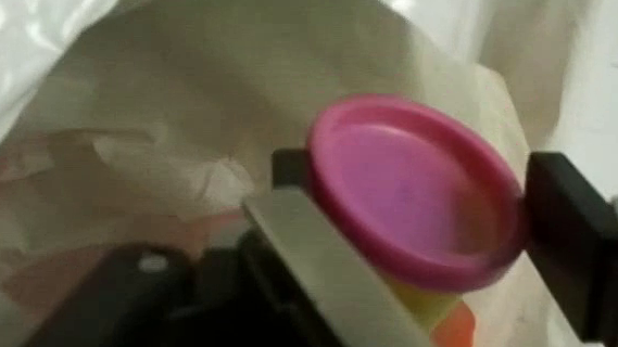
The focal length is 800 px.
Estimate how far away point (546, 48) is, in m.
0.21
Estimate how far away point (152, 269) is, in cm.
11.3
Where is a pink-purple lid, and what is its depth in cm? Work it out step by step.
Location: (415, 185)
Endpoints: (331, 105), (500, 274)
Span in the image = √((500 - 331)² + (274 - 105)²) = 239 px
True span ≈ 4.8 cm
Distance from the camera = focal length × true span / span in the image = 800 × 4.8 / 239 = 16.1 cm
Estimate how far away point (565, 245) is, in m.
0.15
